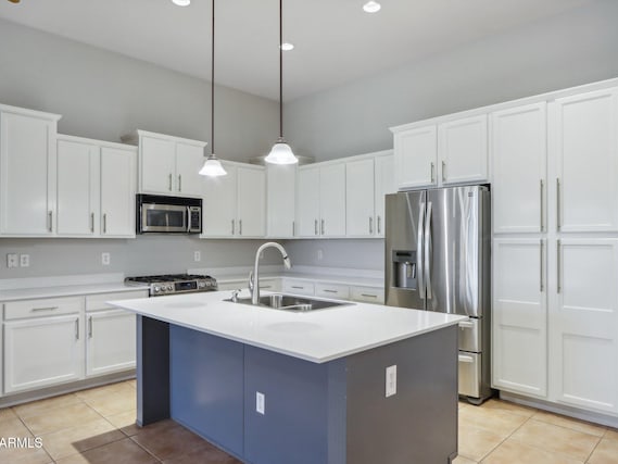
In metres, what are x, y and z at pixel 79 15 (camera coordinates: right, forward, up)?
(-1.88, 3.63, 1.77)

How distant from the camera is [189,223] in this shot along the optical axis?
4.56 metres

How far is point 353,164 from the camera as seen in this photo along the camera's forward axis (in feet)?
15.3

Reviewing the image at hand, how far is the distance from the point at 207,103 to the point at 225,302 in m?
3.01

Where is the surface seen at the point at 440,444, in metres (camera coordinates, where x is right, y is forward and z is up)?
(0.69, 2.31, -1.12)

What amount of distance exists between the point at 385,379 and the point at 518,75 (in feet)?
10.3

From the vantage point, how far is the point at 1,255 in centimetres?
366

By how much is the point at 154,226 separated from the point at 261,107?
7.60 feet

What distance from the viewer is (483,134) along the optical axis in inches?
137

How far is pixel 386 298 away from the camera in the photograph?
12.7 ft

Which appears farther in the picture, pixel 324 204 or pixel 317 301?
pixel 324 204

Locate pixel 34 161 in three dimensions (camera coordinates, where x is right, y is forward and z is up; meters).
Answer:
(-2.21, 3.55, 0.57)

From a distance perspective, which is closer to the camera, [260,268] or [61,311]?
[61,311]

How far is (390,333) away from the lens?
201cm

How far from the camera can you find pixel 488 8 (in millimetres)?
3493

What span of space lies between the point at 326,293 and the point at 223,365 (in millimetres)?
2188

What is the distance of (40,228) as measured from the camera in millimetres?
3602

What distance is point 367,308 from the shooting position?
273cm

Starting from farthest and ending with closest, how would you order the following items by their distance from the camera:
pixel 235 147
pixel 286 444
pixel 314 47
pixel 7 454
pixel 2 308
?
pixel 235 147
pixel 314 47
pixel 2 308
pixel 7 454
pixel 286 444

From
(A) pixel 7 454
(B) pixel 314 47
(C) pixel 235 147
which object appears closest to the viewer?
(A) pixel 7 454

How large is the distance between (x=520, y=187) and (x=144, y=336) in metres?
2.89

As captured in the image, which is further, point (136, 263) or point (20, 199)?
point (136, 263)

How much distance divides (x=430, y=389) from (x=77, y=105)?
3.91 meters
